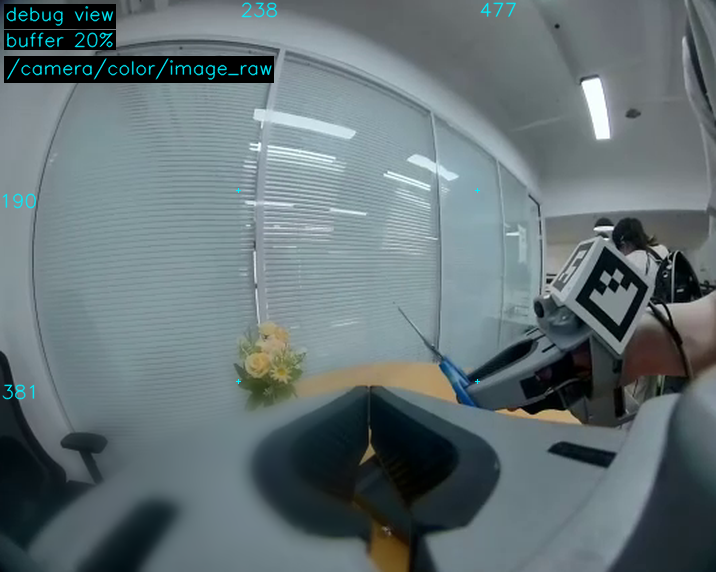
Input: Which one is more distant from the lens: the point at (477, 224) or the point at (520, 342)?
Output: The point at (477, 224) is further.
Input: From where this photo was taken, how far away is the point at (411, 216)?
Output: I'd say 117.8 cm.
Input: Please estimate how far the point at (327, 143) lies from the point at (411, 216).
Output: About 62.5 cm, straight-line.
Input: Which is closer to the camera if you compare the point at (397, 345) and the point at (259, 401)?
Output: The point at (259, 401), it seems.
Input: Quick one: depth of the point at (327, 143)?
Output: About 89.7 cm from the camera.
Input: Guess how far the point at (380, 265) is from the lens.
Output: The camera is 108.7 cm from the point at (380, 265).
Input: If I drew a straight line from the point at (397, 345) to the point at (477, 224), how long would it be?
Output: Estimated: 124.9 cm.
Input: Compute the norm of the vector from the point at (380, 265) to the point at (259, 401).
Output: The distance is about 88.6 cm.
